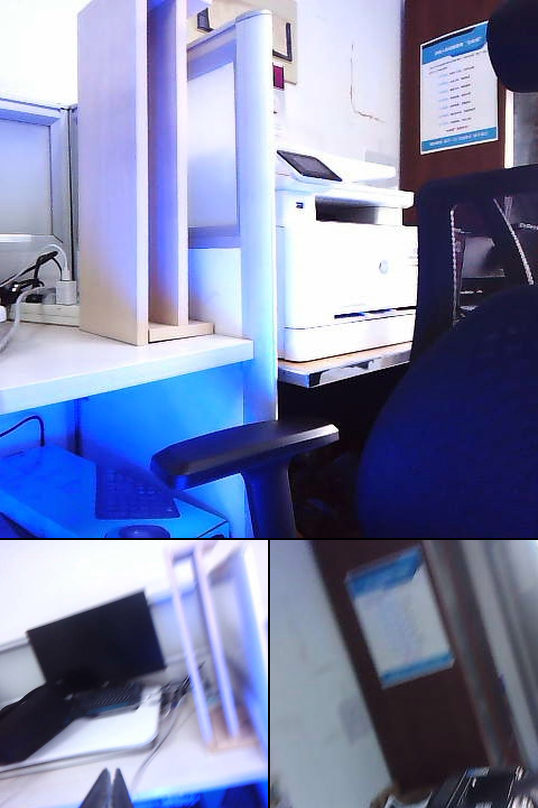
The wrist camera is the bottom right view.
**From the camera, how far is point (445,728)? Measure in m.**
2.028m

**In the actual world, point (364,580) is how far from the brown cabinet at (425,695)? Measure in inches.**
20.4in

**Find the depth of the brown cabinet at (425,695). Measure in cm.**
202.6cm

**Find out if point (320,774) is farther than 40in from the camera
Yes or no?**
yes

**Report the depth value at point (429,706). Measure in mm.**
2029mm

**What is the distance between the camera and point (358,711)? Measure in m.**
2.003m

